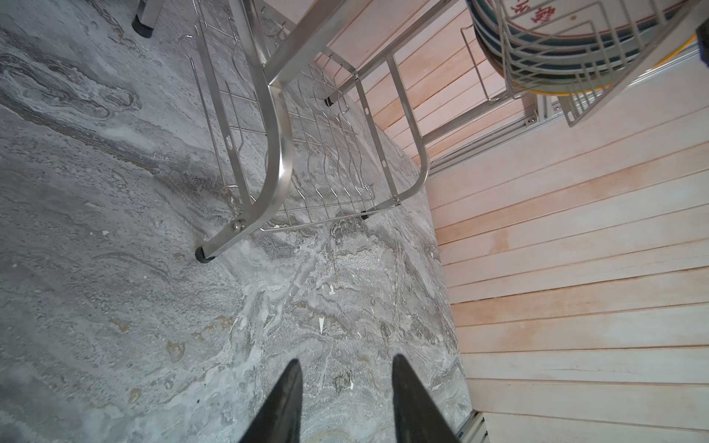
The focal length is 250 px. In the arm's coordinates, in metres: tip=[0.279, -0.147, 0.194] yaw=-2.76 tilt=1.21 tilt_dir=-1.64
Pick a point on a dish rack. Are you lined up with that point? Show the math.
Dish rack: at (304, 167)
Going straight down, the gripper lands at: (176, 376)
Error right in the image ~ 0.092 m
Error up in the image ~ 0.267 m
Image right, in the arm's axes = (cos(yaw), sin(yaw)) = (cos(-2.76), sin(-2.76)) = (-0.928, -0.372)
Image up, in the arm's axes = (-sin(yaw), cos(yaw)) = (0.372, -0.928)
Move = error right * image right + error up * image up = 0.092 * (-0.928, -0.372) + 0.267 * (0.372, -0.928) = (0.014, -0.282) m
New position = tip + move = (0.279, -0.147) + (0.014, -0.282) = (0.293, -0.429) m
Distance to move = sqrt(0.014**2 + (-0.282)**2) = 0.282 m
Lined up (within 0.02 m)? 0.282 >= 0.02, so no
